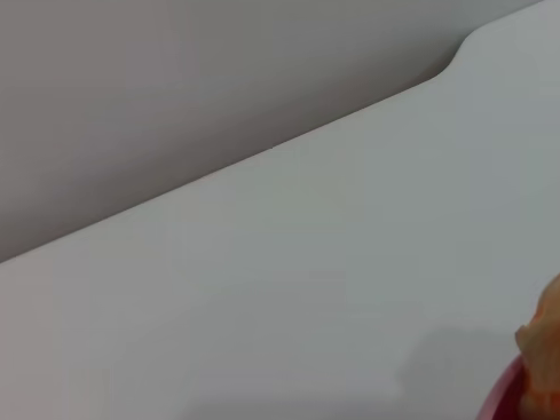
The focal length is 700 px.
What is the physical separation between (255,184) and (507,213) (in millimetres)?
132

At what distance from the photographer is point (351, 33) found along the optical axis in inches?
15.87

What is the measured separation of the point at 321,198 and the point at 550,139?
5.30 inches

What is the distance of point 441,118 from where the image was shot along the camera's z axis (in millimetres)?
410

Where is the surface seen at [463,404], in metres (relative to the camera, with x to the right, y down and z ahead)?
(0.077, 0.082, 0.298)

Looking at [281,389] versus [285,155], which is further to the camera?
[285,155]

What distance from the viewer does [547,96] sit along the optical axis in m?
0.418

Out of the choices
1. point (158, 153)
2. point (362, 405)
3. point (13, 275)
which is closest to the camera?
point (362, 405)

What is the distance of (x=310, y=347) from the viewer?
0.317m

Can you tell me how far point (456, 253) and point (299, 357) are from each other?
0.316ft

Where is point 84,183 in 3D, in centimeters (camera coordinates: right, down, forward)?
(-10.6, -1.4, 37.7)

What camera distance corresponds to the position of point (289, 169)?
388mm

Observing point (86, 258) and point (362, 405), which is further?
point (86, 258)

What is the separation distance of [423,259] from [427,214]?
2.9cm

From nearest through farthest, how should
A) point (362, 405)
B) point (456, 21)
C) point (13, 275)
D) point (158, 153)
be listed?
point (362, 405)
point (13, 275)
point (158, 153)
point (456, 21)

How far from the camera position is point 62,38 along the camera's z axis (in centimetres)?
31.1

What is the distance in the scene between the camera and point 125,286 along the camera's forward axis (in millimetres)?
342

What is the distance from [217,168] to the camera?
1.390ft

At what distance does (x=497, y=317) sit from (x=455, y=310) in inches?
0.74

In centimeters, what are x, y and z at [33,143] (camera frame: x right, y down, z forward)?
(-12.1, -3.3, 34.2)

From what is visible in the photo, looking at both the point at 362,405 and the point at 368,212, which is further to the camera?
the point at 368,212

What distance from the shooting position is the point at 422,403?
0.299 metres

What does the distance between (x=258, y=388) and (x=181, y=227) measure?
3.95 inches
